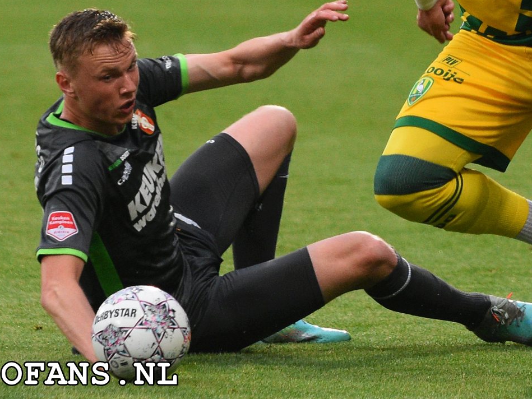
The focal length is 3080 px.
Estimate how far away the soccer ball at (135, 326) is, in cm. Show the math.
Opposite edges: (91, 332), (190, 332)
Real size ≈ 27.6 cm
Size in pixels = 190 - 91 = 99 px
Depth = focal length · real size / size in pixels = 3080 · 27.6 / 99 = 858.7 cm
